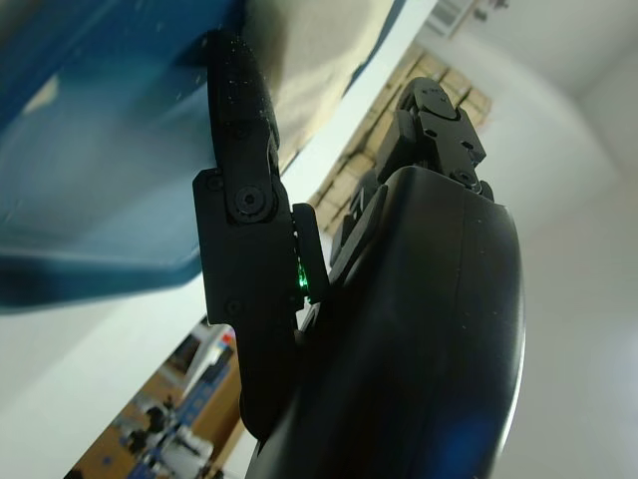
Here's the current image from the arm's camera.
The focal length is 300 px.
Can you tell how far the tray at 89,150 is from the camera?
8.8 cm.

Please determine whether the surface at 114,445 is closer to the camera than the surface at 232,421. Yes or no?
Yes.

Along the viewing direction, how far away is the surface at 268,273?
7.9 cm.

Estimate the distance between the camera and the surface at 63,235.
10.2 cm.

The surface at 99,206 — depth?
10.7 cm.

Estimate the real-world distance between the tray at 89,150 and the surface at 191,463.
260.3 cm.

